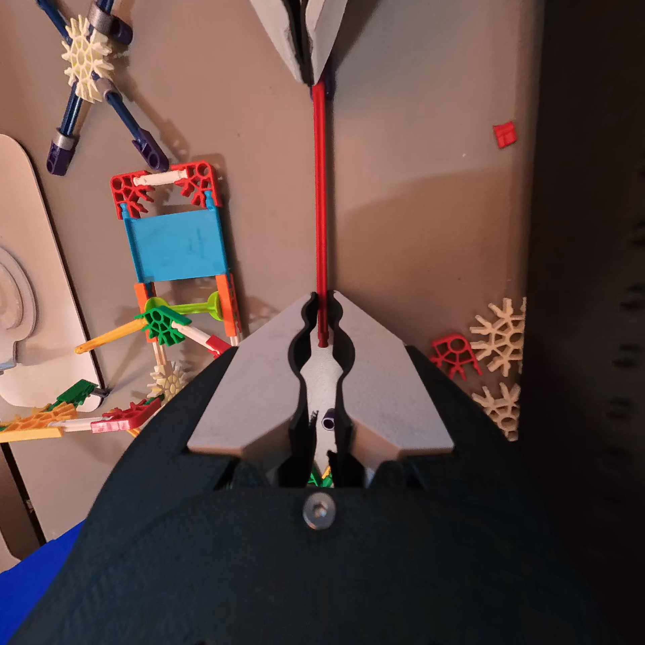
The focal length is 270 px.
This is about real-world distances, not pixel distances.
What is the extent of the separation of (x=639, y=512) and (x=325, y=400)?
0.473 feet

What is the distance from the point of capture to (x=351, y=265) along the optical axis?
147mm

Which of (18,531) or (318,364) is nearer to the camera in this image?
(318,364)

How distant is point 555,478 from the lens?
0.400 ft

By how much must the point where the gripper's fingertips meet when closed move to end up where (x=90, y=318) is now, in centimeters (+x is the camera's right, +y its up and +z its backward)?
(-19.0, -1.2, -7.0)

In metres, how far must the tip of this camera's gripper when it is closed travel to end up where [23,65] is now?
0.258

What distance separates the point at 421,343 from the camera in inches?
5.70

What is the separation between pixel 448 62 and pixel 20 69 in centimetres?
27.5

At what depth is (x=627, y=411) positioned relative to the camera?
0.104 metres

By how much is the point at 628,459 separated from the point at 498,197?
11.9 cm

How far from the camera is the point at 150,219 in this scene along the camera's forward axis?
0.162 m

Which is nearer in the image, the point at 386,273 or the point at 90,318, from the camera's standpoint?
the point at 386,273

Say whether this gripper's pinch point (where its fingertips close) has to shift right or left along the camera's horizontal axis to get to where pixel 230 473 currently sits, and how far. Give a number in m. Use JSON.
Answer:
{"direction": "left", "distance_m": 0.020}

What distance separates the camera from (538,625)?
0.037 metres

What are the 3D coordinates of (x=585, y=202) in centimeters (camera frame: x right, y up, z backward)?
(9.4, 4.3, -9.7)

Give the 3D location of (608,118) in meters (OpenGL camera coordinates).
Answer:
(0.094, 0.067, -0.089)

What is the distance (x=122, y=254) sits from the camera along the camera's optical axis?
0.195 meters

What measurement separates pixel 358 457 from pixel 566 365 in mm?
99

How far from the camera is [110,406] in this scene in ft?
0.790

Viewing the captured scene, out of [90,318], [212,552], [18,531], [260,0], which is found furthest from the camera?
[18,531]

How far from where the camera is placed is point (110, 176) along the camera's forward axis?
0.182m

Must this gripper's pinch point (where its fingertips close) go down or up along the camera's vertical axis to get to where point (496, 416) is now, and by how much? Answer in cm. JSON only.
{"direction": "down", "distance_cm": 6.3}

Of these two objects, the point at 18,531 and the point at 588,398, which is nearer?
the point at 588,398

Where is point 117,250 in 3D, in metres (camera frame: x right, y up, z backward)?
(-0.148, 0.052, -0.196)

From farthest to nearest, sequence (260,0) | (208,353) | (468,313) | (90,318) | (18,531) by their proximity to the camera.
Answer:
1. (18,531)
2. (90,318)
3. (208,353)
4. (468,313)
5. (260,0)

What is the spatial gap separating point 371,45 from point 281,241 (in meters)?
0.096

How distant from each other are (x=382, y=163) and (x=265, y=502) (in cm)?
14.2
